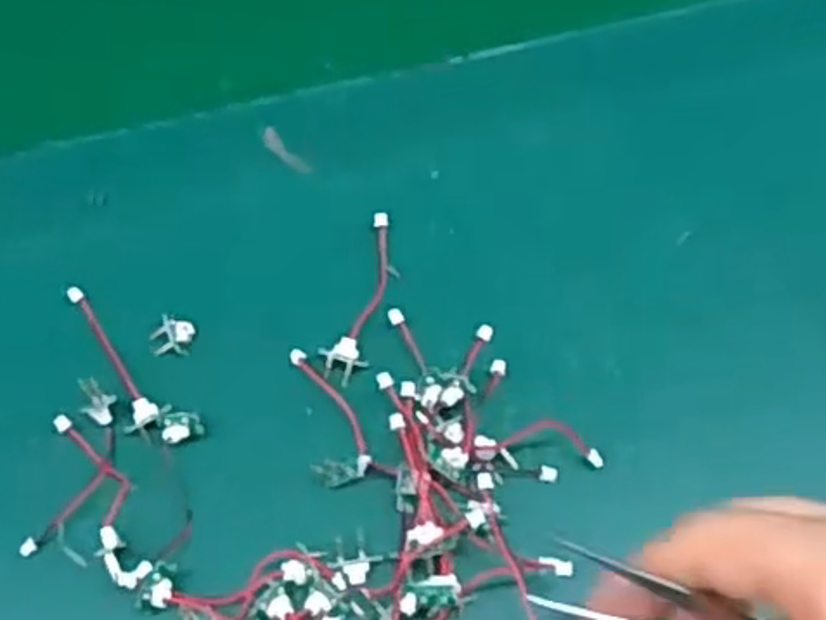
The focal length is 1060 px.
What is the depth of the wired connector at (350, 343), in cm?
37.0
